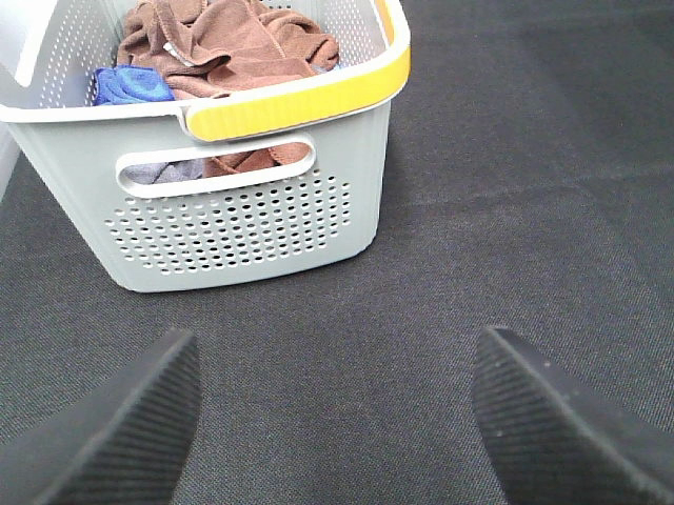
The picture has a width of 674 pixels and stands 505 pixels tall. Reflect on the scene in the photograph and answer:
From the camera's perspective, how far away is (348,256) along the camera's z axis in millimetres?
437

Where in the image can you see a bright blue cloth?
(125, 84)

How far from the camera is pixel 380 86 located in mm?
303

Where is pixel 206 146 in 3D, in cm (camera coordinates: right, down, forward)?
(-7.5, -4.8, 30.4)

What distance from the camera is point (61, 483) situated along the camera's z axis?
2.48 inches

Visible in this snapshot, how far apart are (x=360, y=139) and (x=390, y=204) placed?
157mm

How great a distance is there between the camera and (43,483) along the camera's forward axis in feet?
0.206

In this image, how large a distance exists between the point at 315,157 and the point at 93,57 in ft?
1.009

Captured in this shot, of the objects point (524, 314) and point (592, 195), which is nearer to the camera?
point (524, 314)

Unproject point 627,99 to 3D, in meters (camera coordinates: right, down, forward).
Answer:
(0.323, -0.144, 0.580)

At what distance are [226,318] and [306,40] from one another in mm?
310

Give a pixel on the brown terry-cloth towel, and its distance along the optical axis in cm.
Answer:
[226, 42], 56.0 cm

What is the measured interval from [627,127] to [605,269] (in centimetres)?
20.0

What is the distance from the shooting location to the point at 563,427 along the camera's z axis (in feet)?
0.264

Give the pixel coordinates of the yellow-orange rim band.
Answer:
(298,100)

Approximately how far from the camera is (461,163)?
0.521 meters

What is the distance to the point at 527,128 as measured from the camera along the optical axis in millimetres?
552

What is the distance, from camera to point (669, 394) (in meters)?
0.366

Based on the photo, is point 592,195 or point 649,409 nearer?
point 649,409

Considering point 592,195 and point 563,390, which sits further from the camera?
point 592,195
